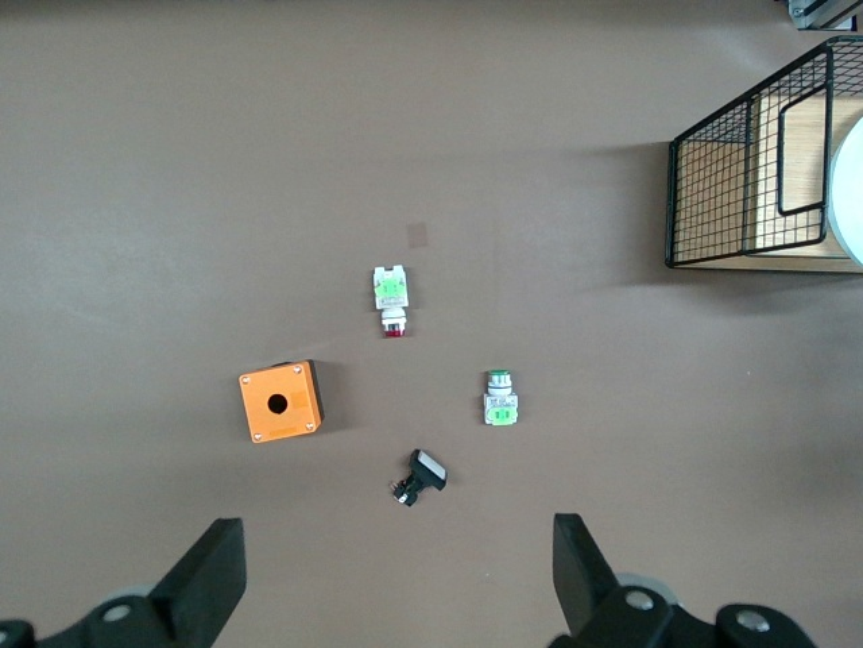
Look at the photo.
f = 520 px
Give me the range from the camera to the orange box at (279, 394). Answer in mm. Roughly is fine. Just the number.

578

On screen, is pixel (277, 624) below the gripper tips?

yes

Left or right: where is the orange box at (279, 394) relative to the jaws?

left

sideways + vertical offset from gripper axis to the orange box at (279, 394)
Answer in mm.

163 to the left, 46 down

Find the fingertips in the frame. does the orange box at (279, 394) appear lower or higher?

higher

